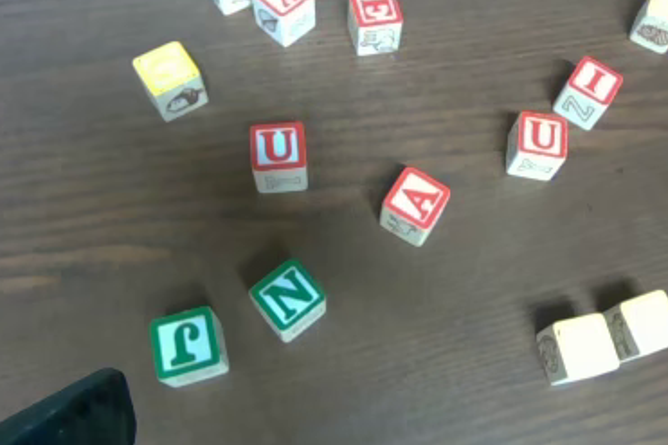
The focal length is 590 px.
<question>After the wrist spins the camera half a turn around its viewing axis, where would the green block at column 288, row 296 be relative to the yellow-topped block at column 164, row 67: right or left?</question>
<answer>left</answer>
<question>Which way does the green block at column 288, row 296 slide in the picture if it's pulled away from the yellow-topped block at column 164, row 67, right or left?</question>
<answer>right</answer>
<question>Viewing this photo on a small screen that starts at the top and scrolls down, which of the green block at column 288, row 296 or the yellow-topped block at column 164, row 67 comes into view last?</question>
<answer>the green block</answer>
